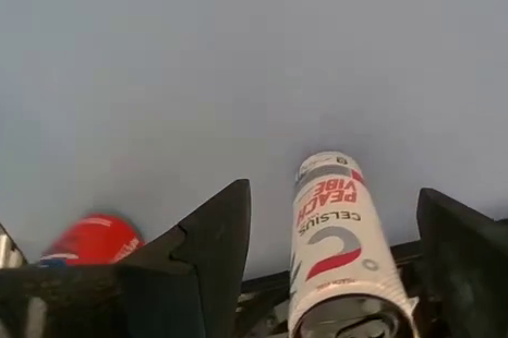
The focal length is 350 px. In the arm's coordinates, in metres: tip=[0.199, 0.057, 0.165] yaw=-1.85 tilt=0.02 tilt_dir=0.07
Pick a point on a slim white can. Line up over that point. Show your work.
Slim white can: at (349, 301)
Where the gripper would land: (322, 96)
Gap right in the image ~ 0.007 m
Gap up in the image ~ -0.058 m
Image right, in the arm's axes = (cos(yaw), sin(yaw)) = (cos(-1.85), sin(-1.85)) = (-0.276, -0.961)
Image up, in the arm's axes = (-sin(yaw), cos(yaw)) = (0.961, -0.276)
Move = gap right * image right + gap up * image up = 0.007 * (-0.276, -0.961) + (-0.058) * (0.961, -0.276) = (-0.058, 0.009) m
Target = tip + move = (0.199, 0.057) + (-0.058, 0.009) = (0.141, 0.066) m
Length of the move = sqrt((-0.058)**2 + 0.009**2) = 0.059 m
Lined up before the move (within 0.02 m)? 0.059 >= 0.02, so no
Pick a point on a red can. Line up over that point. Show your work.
Red can: at (99, 240)
Where the gripper would land: (322, 96)
Gap right in the image ~ -0.163 m
Gap up in the image ~ -0.102 m
Image right, in the arm's axes = (cos(yaw), sin(yaw)) = (cos(-1.85), sin(-1.85)) = (-0.276, -0.961)
Image up, in the arm's axes = (-sin(yaw), cos(yaw)) = (0.961, -0.276)
Move = gap right * image right + gap up * image up = -0.163 * (-0.276, -0.961) + (-0.102) * (0.961, -0.276) = (-0.053, 0.185) m
Target = tip + move = (0.199, 0.057) + (-0.053, 0.185) = (0.146, 0.242) m
Length of the move = sqrt((-0.053)**2 + 0.185**2) = 0.192 m
Lined up before the move (within 0.02 m)? 0.192 >= 0.02, so no
